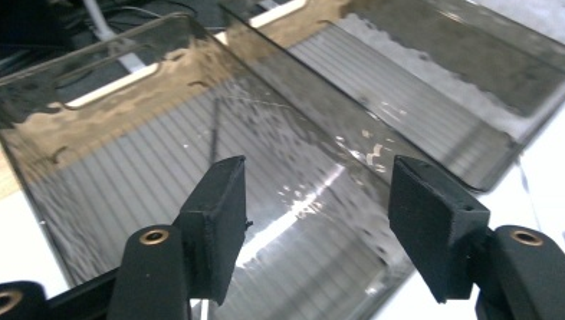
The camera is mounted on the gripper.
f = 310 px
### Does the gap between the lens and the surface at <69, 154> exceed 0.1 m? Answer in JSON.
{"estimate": true}

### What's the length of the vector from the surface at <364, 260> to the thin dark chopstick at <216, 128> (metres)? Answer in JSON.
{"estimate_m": 0.170}

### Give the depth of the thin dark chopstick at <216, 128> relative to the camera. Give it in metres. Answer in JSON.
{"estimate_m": 0.288}

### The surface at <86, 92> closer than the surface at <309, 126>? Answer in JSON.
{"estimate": false}

